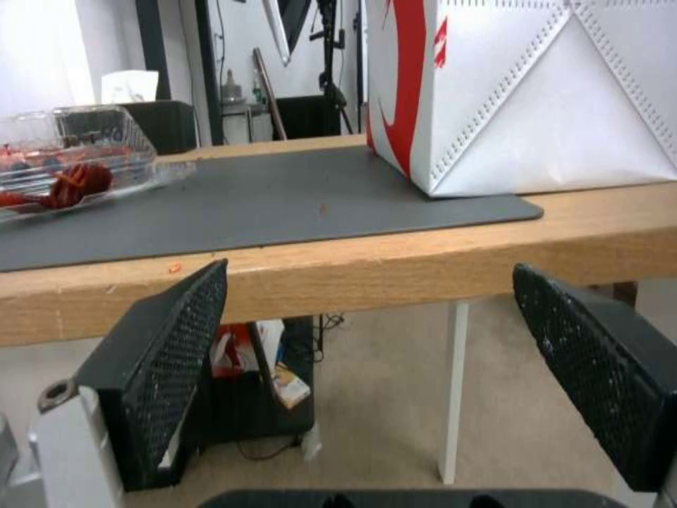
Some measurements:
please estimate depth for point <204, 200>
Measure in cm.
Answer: 30.2 centimetres, roughly.
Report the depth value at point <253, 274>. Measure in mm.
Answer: Point <253, 274> sits about 173 millimetres away.
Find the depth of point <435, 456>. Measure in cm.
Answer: It's roughly 107.6 centimetres from the lens.
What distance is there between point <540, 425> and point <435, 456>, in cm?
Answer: Roughly 36.4 centimetres.
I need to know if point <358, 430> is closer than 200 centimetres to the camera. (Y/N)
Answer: Y
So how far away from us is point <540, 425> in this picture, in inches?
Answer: 44.0 inches.
